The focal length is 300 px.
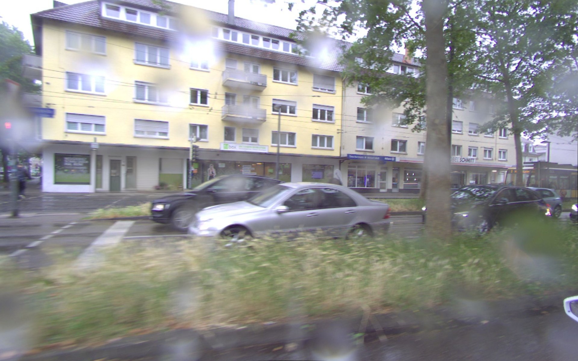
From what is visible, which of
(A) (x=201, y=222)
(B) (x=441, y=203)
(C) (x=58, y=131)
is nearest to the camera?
(B) (x=441, y=203)

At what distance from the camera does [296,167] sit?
2758cm

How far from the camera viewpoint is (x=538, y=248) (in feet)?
17.5

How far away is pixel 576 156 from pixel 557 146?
3368 millimetres

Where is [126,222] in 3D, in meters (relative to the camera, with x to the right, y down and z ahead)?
(-5.42, 1.24, 9.75)

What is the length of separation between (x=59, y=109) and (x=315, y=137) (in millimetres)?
20037

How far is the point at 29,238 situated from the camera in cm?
639

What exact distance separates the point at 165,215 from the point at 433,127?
647 centimetres

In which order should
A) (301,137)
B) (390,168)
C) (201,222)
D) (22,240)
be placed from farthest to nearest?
(390,168) → (301,137) → (22,240) → (201,222)

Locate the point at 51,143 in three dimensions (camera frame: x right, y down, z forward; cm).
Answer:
(-1650, -262, 2043)

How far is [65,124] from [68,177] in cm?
362

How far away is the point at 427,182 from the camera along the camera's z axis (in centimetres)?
507

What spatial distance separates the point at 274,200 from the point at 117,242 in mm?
20953

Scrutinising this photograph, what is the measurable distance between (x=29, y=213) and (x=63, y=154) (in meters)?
13.4

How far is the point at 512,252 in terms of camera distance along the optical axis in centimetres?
497

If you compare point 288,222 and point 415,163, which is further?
point 415,163

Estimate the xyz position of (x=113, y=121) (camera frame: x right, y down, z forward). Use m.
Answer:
(-13.09, -4.33, 21.81)

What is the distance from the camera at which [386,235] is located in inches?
202

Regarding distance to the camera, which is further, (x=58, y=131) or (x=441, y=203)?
(x=58, y=131)

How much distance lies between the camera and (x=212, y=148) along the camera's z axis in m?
23.2

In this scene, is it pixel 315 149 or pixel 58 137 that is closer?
pixel 58 137

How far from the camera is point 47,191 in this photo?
67.0 feet

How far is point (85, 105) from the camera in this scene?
21.1 m
